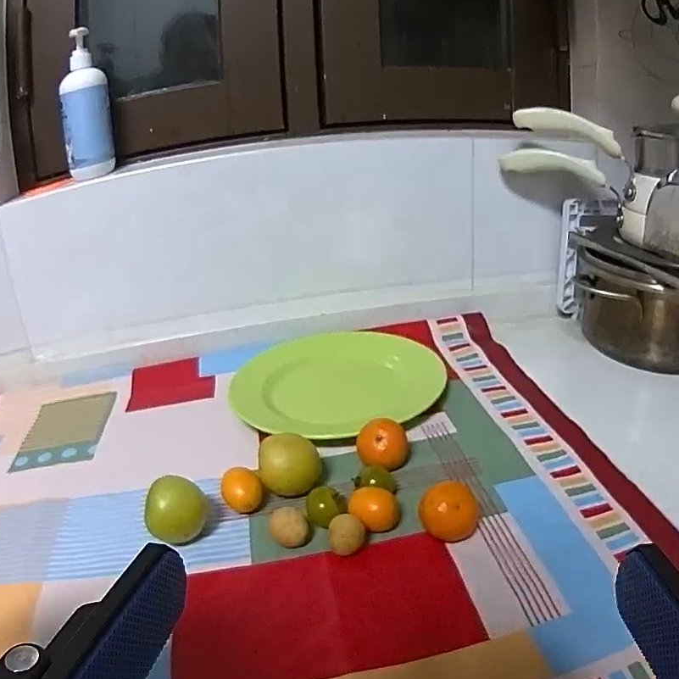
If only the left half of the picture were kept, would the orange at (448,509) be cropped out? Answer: Yes.
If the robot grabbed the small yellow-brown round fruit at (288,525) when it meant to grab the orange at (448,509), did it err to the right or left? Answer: Left.
